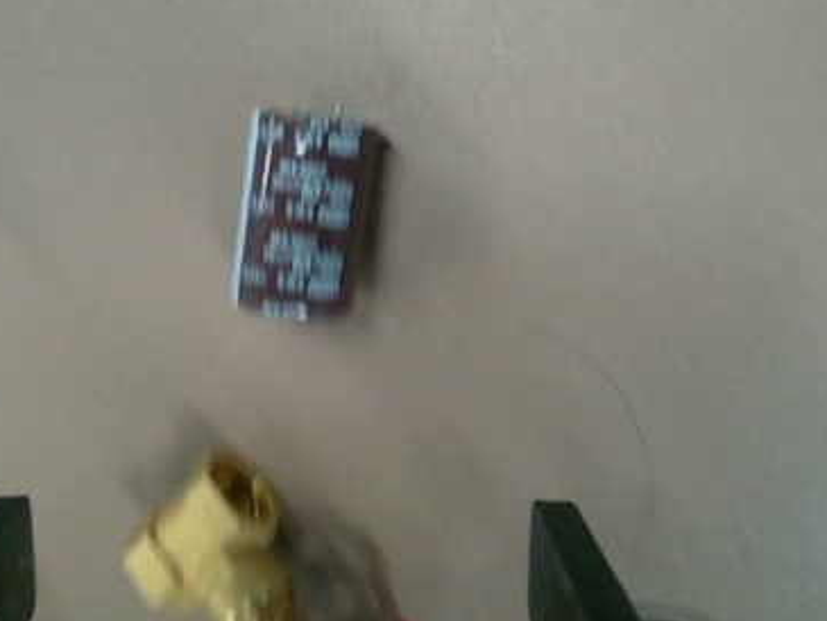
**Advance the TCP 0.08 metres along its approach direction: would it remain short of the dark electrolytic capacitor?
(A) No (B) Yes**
A

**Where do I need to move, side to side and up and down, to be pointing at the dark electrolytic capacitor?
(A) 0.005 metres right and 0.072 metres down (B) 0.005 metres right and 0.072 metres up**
B

